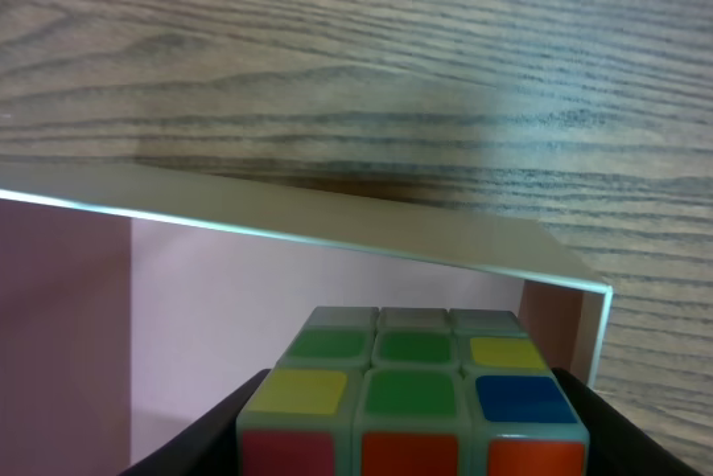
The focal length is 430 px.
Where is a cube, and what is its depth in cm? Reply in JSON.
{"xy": [409, 421], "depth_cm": 6.7}
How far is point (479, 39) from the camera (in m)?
0.173
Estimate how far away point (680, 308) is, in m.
0.183
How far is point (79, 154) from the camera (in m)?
0.203
